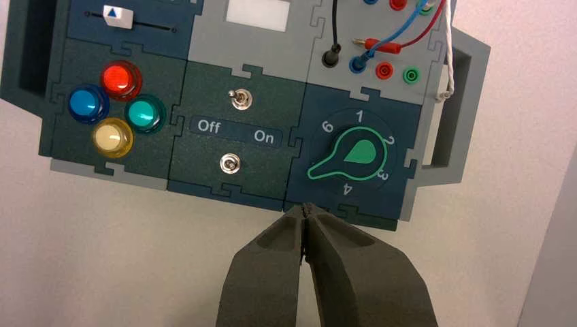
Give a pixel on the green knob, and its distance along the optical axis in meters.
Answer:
[347, 157], 0.228 meters

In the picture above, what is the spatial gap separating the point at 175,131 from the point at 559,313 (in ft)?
1.422

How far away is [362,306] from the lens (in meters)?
0.069

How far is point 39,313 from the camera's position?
33.8 centimetres

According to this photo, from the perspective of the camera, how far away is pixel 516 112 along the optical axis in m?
0.329

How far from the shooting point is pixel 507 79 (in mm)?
325

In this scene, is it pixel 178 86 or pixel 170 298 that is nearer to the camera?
pixel 178 86

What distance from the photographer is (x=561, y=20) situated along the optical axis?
0.321 metres

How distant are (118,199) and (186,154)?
0.153 meters

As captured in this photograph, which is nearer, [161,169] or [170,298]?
[161,169]

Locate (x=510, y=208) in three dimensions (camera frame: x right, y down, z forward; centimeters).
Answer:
(26.3, 5.5, 33.7)

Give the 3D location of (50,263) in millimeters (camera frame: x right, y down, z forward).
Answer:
(-276, 118, 334)

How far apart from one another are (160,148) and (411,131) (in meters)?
0.205

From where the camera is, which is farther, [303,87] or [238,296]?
[303,87]

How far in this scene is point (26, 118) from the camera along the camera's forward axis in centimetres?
32.2

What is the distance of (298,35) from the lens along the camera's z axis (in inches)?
9.03

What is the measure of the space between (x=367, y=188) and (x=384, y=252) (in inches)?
6.21

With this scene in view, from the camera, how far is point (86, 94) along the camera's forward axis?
0.223 meters
